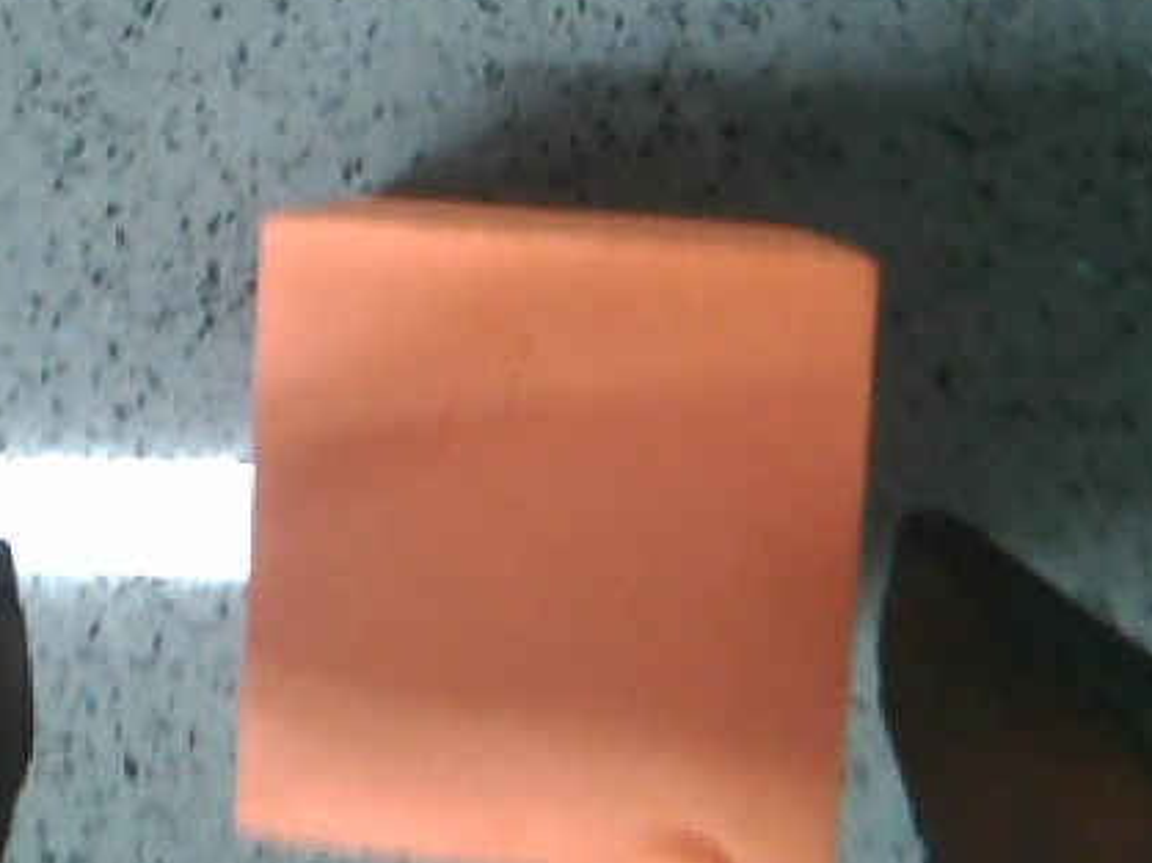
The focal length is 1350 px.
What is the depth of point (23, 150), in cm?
20.0
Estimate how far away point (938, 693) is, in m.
0.10
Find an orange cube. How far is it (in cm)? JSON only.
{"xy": [560, 439], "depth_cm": 13.2}
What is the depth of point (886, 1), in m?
0.19
